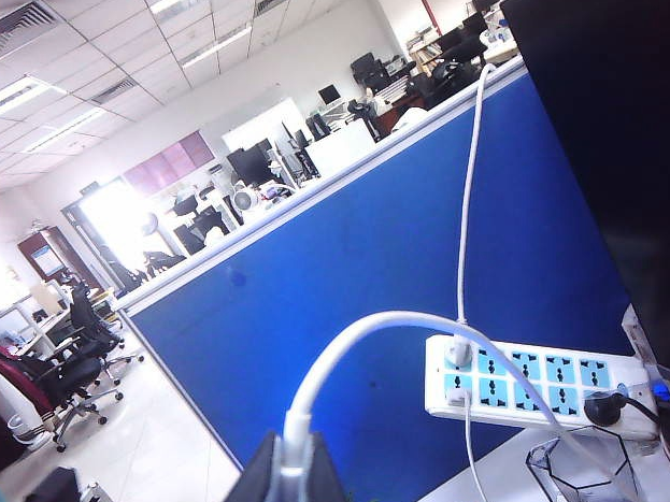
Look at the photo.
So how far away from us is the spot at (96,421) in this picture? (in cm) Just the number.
403.1
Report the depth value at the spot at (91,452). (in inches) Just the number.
139.3
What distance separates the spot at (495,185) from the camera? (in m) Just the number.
0.630
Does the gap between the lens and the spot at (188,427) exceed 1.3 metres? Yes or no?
Yes.
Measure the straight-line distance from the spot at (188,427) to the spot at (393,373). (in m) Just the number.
2.802
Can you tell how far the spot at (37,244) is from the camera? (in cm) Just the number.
579.9
